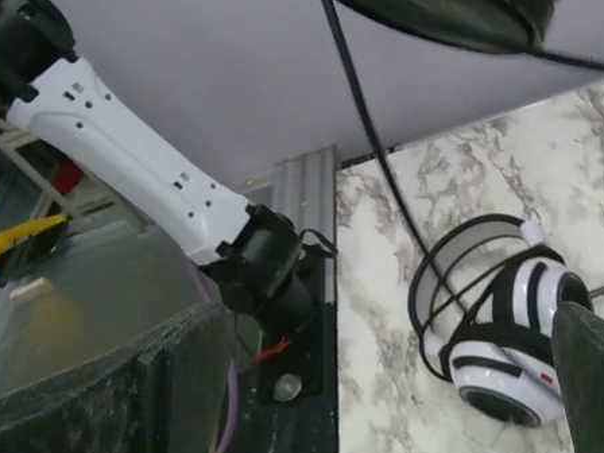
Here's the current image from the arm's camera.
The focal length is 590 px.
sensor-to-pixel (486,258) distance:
0.585 m
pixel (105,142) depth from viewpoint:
0.507 m
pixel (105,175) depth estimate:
0.526 m
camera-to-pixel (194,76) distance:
0.781 m
